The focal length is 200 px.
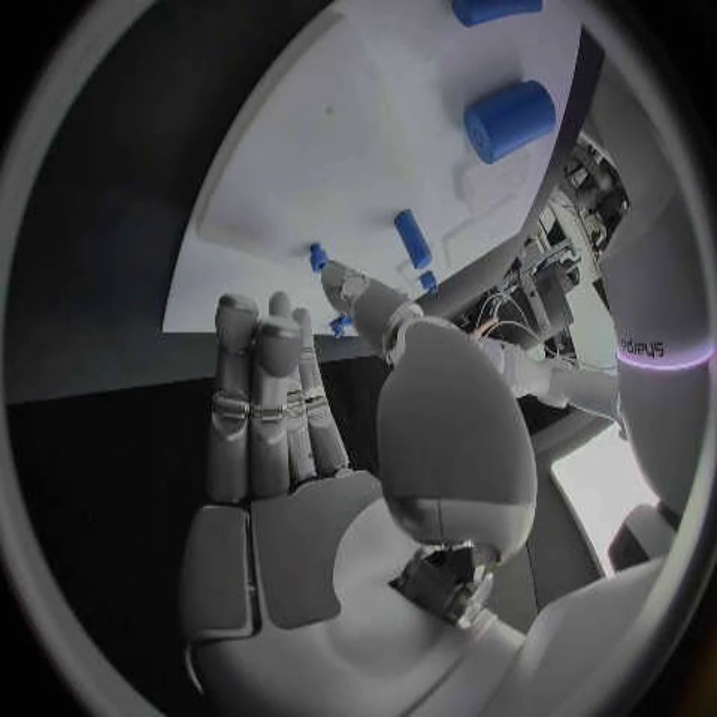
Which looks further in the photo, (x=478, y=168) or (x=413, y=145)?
(x=478, y=168)

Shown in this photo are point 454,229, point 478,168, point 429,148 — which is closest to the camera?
point 429,148

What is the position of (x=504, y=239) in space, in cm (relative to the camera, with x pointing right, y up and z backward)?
(28.1, 17.6, -28.6)

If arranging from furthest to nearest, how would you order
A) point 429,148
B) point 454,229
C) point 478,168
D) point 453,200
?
point 454,229
point 453,200
point 478,168
point 429,148

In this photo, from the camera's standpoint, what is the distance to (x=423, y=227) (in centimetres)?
18.7

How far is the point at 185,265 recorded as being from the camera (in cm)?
10.0

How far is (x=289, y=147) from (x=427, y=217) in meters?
0.149

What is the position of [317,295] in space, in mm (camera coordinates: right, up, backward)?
(-42, 57, -224)

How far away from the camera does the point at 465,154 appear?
0.363 feet

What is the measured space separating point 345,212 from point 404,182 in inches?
1.91

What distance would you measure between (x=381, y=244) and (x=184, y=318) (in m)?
0.198

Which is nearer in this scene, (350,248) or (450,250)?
(350,248)

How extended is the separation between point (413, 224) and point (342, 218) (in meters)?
0.055

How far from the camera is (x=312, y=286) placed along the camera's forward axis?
0.203 m

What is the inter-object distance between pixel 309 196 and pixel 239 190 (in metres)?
0.041

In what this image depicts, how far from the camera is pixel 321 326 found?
0.319 metres

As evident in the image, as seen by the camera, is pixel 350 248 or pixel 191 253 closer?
pixel 191 253

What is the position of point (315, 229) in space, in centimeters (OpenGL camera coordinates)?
(-2.7, 7.3, -13.1)

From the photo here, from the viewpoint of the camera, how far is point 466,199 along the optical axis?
0.161 metres

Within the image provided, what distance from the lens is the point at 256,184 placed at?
81 millimetres

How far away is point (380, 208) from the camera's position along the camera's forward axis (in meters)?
0.140

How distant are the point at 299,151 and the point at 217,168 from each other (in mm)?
40

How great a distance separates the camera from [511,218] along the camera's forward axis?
0.724 ft
